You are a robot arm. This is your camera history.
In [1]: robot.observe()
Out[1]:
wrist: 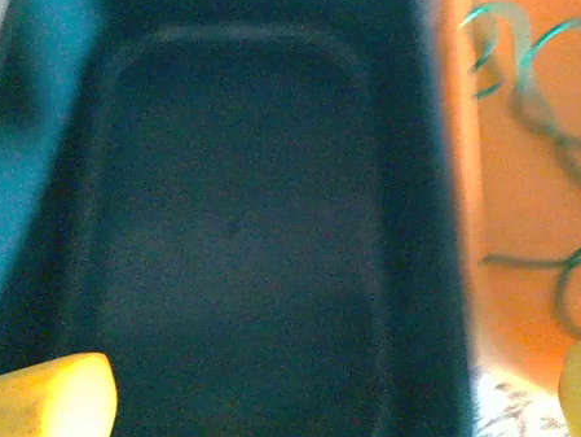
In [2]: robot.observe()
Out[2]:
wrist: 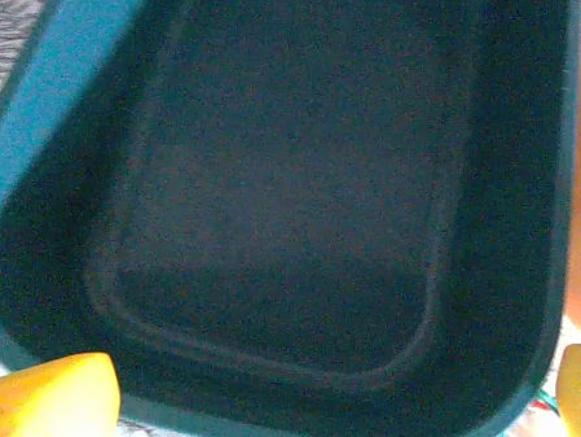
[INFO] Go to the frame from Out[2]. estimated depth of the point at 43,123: 16 cm
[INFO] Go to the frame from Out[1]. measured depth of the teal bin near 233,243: 23 cm
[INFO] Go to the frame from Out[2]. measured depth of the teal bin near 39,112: 15 cm
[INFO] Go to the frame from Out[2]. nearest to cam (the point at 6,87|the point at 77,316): the point at 6,87
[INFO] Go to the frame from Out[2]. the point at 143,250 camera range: 19 cm
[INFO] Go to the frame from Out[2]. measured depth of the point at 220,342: 19 cm
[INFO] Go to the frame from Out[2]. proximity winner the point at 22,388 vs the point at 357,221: the point at 22,388
